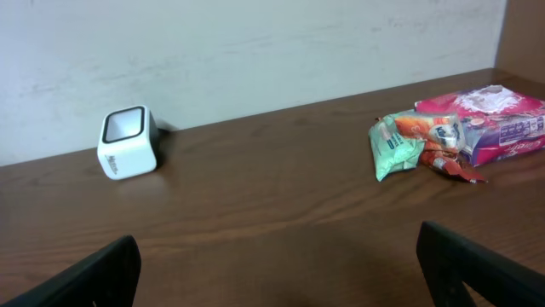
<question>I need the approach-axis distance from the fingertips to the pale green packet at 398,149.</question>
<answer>259 millimetres</answer>
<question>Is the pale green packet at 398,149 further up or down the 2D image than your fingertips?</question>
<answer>up</answer>
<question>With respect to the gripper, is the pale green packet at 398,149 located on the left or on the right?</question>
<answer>right</answer>
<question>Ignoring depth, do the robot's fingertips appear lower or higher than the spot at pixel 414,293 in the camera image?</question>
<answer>higher</answer>
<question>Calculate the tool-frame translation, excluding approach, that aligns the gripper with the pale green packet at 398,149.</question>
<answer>166 millimetres right and 75 millimetres down</answer>
